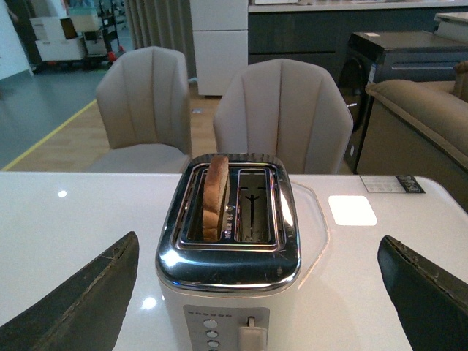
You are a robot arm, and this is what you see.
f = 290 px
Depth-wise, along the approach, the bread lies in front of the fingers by 21.9 cm.
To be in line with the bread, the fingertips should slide 2.9 cm to the left.
